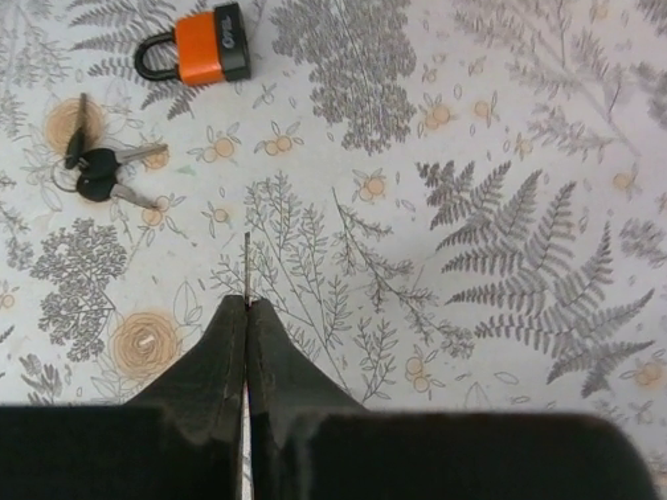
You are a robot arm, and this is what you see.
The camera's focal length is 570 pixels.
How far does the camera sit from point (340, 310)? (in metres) 0.332 metres
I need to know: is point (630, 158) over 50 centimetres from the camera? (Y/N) N
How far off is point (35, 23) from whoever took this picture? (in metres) 0.357 metres
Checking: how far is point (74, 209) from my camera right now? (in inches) 13.2 inches
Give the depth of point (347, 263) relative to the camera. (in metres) 0.337 metres
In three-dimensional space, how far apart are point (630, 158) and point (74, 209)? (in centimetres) 33.1 centimetres
